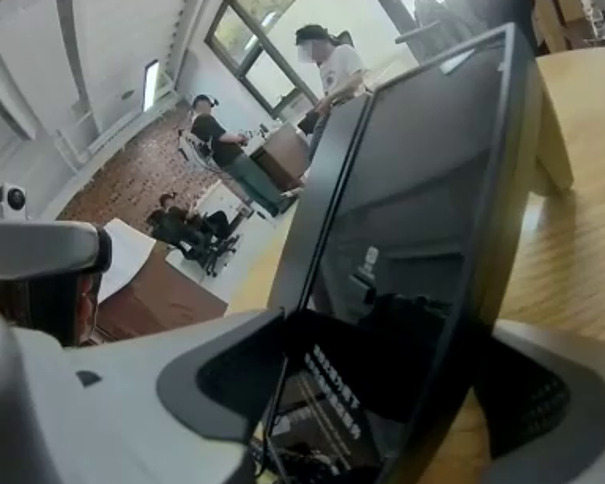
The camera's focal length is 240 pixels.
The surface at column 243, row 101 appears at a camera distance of 3.355 m.
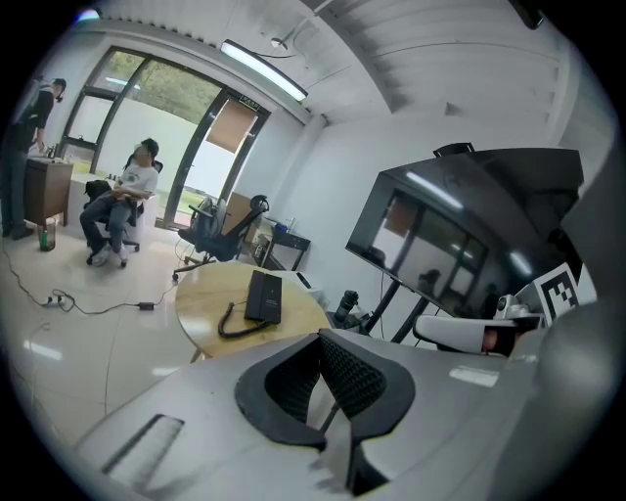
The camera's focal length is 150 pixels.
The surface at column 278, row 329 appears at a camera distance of 0.421 m.
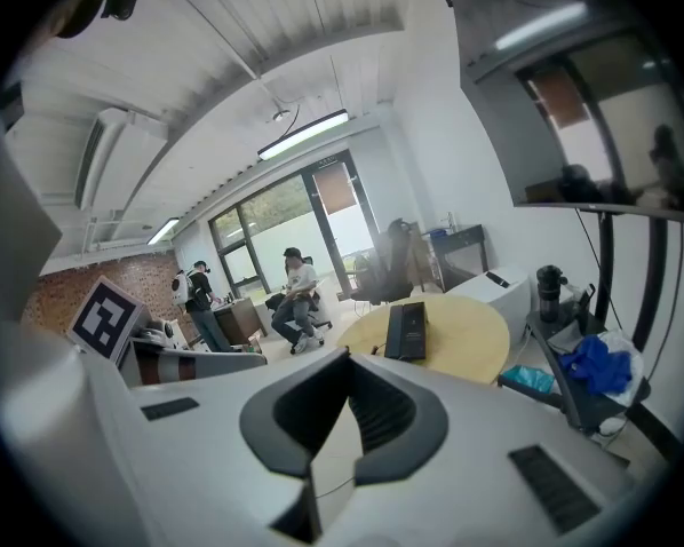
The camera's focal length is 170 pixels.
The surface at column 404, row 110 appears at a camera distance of 1.452 m.
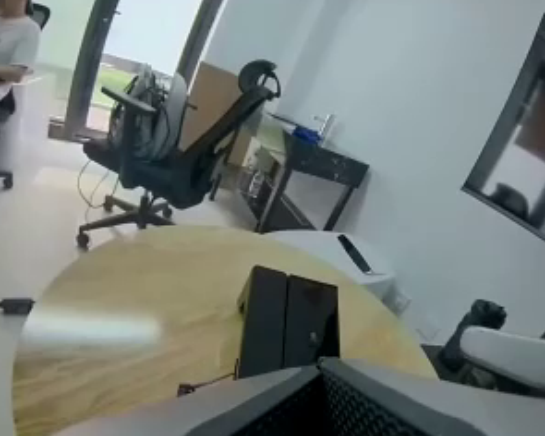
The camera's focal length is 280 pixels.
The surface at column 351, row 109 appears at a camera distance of 1.550 m.
